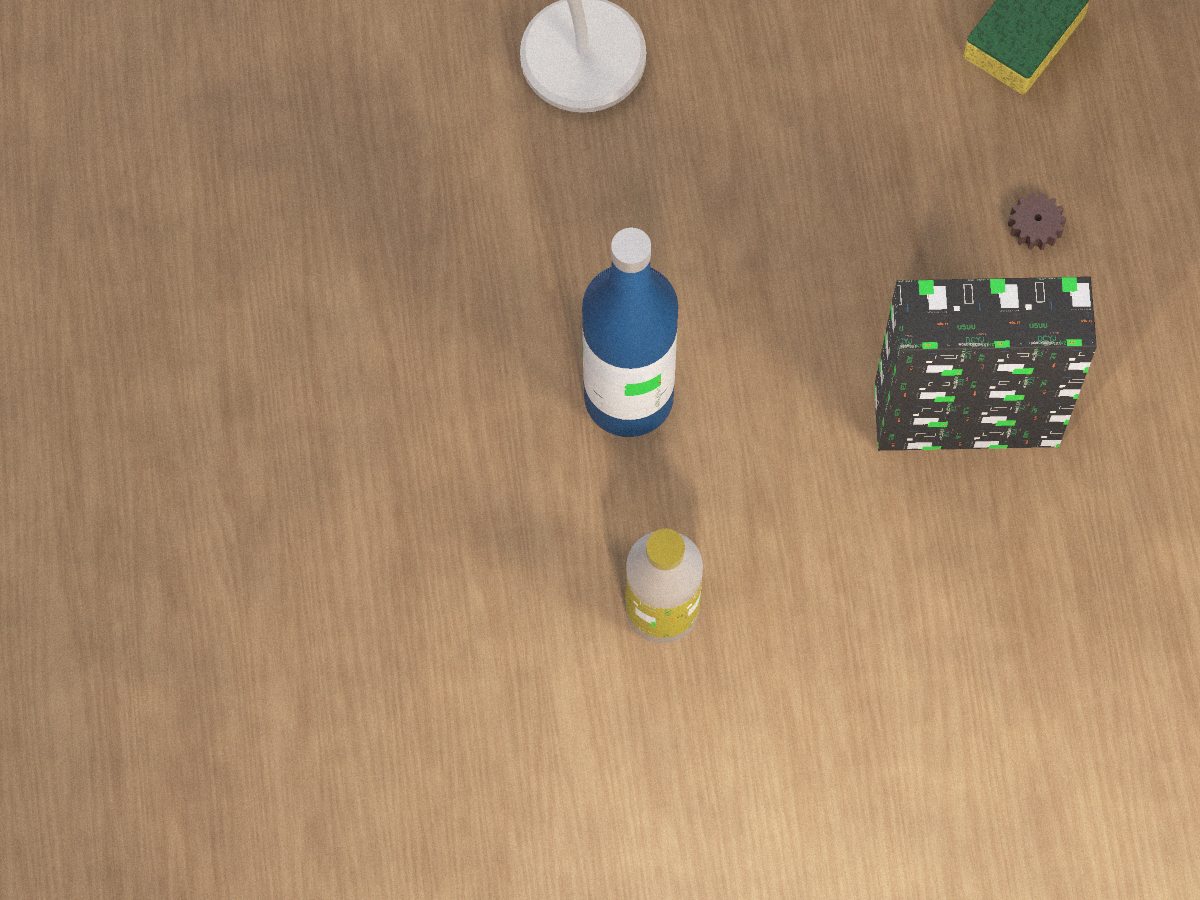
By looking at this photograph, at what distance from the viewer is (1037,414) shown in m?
2.522

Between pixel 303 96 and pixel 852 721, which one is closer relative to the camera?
pixel 852 721

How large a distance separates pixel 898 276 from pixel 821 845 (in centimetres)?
50.4

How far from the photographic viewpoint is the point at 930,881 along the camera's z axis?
246.1 cm

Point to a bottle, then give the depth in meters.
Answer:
[663, 586], 2.422 meters

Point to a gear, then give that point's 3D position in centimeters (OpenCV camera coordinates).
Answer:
(1036,221), at (37.5, -19.6, 265.1)

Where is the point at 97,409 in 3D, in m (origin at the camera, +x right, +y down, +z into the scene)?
(-0.424, -0.034, 2.608)

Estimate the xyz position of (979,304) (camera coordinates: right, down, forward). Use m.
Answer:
(0.295, -0.113, 2.403)

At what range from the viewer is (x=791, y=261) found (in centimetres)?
265.5

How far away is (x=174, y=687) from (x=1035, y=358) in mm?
744

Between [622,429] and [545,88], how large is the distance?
12.83 inches

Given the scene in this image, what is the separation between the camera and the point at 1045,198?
8.725 feet

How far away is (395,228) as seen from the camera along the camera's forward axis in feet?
8.752

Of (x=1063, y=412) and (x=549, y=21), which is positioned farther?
(x=549, y=21)

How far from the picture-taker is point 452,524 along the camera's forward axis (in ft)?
8.433

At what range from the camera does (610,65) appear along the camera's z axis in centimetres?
270.3

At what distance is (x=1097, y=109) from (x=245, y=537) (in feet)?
2.726

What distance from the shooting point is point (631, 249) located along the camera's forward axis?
232.9cm
